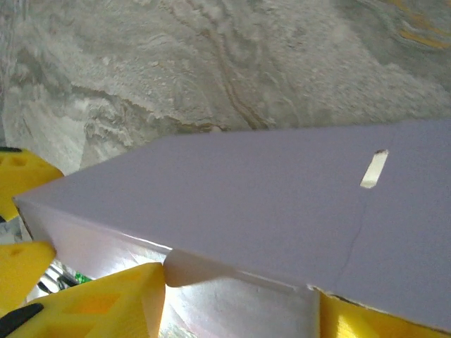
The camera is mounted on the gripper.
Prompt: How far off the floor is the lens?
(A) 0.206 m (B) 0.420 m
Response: (A) 0.206 m

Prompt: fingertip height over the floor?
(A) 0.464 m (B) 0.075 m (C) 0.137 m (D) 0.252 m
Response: (C) 0.137 m

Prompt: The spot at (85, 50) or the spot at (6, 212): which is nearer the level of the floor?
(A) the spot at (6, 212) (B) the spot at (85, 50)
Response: (B) the spot at (85, 50)

